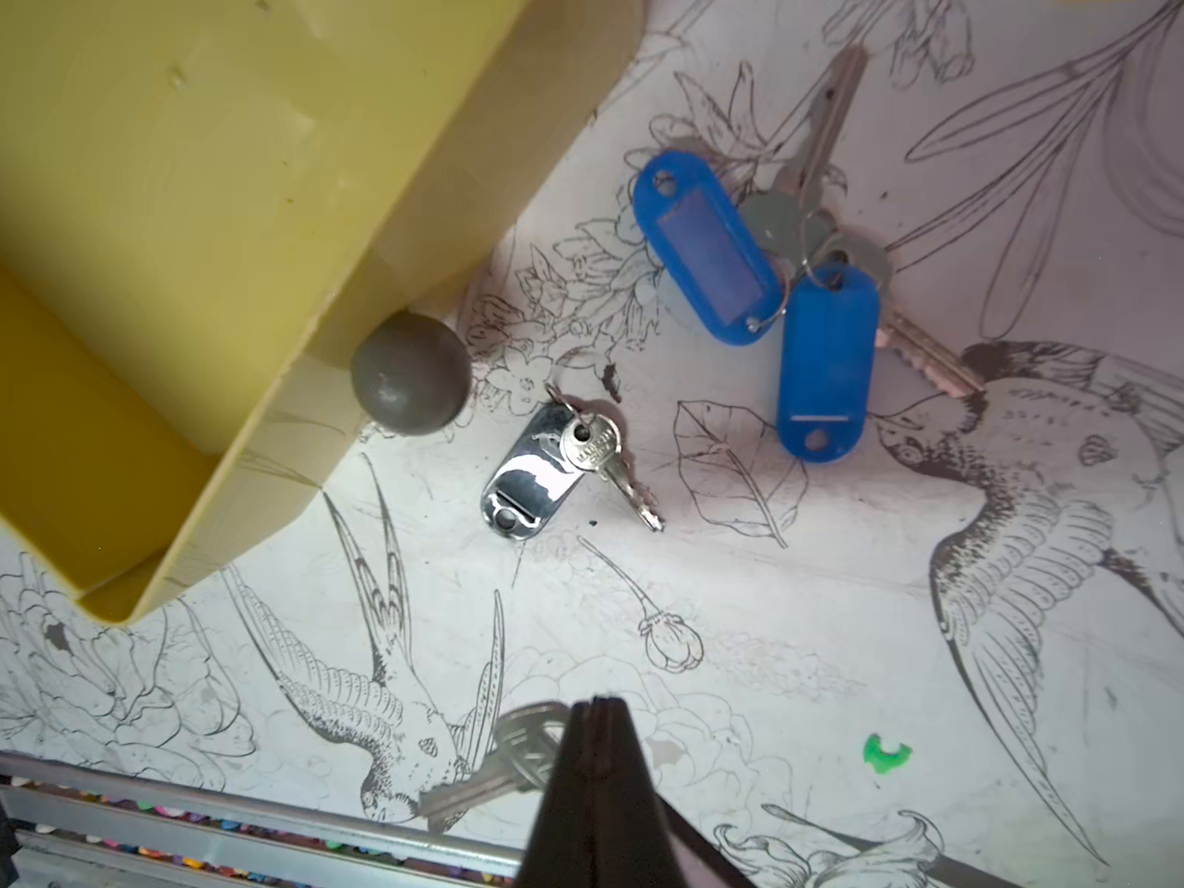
width of the grey knob near 411,373 in scene (inches) = 1.1
farther one between the grey knob near 411,373 and the silver key near 516,767 = silver key
line length the grey knob near 411,373 to the silver key near 516,767 (inches) = 6.1
